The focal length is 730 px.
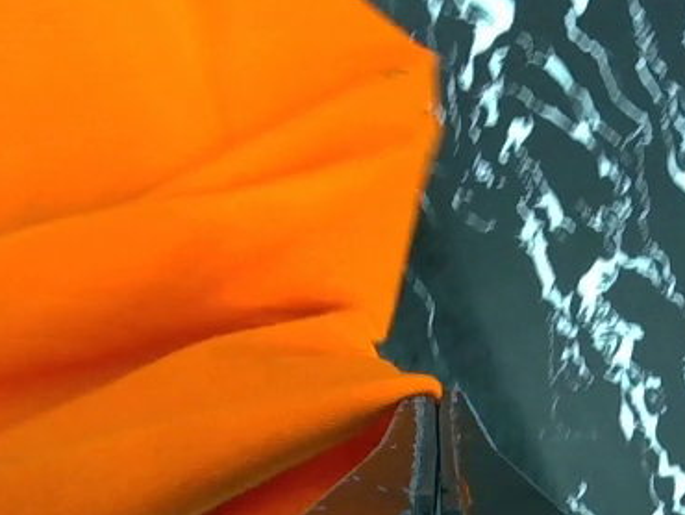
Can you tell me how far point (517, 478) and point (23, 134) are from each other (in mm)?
250

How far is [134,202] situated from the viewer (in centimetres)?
26.7

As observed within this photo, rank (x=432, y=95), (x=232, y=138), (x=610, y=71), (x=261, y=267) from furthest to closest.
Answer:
(x=610, y=71), (x=432, y=95), (x=232, y=138), (x=261, y=267)

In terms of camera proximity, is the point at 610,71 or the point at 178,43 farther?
the point at 610,71

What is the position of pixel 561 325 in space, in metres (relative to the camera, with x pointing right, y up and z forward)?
(0.102, -0.031, 0.325)

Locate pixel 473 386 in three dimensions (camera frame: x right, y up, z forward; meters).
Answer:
(0.058, -0.057, 0.313)

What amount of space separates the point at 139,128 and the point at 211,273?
2.71 inches

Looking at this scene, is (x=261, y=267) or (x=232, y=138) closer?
(x=261, y=267)

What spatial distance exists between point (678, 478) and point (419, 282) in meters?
0.160

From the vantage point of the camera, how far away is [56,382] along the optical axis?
0.257 metres

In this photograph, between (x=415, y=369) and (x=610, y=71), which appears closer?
(x=415, y=369)

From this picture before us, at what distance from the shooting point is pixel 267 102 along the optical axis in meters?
0.303

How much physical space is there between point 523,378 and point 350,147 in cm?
12.7

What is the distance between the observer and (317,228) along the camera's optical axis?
28.0cm

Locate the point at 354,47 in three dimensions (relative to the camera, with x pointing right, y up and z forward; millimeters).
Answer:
(6, 88, 316)

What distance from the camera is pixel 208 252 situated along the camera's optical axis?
0.265 meters

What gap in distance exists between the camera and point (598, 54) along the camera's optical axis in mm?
350

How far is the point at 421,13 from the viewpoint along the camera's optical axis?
335mm

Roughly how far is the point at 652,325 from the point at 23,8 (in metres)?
0.297

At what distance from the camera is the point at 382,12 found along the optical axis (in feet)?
1.087

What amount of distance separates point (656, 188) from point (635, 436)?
12.3 cm

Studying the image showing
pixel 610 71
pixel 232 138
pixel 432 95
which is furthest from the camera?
pixel 610 71

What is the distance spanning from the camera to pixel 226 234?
0.876ft
